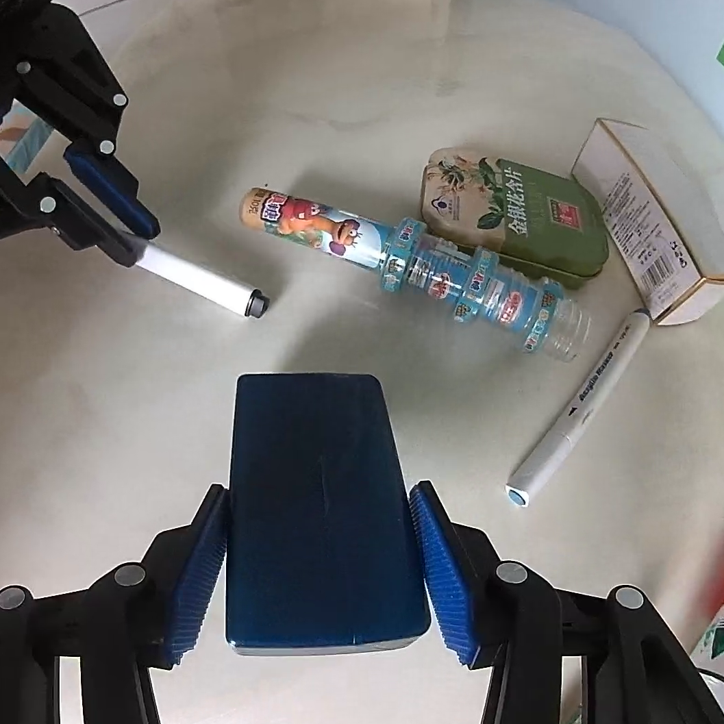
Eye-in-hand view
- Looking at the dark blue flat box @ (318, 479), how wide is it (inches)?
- roughly 1.9 in
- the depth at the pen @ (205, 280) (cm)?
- Its depth is about 16.6 cm.
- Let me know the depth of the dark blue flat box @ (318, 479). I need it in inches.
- It's roughly 4.5 in from the lens.
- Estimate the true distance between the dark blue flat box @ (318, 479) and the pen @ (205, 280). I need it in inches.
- Close to 3.9 in.
